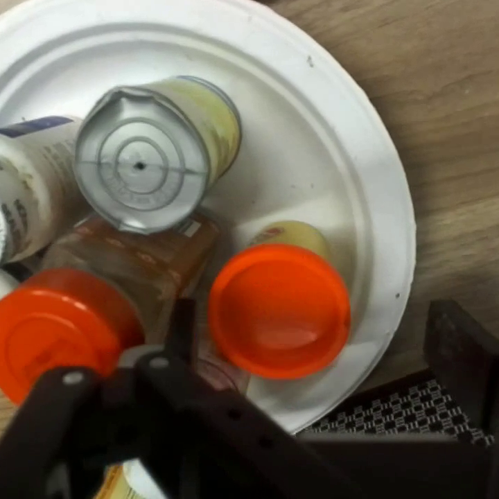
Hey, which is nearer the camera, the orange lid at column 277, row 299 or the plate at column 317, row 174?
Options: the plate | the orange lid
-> the orange lid
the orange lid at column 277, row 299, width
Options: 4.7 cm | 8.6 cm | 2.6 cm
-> 4.7 cm
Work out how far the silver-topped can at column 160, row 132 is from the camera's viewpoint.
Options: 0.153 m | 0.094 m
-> 0.153 m
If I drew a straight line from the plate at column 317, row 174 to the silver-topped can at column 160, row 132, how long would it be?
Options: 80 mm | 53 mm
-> 80 mm
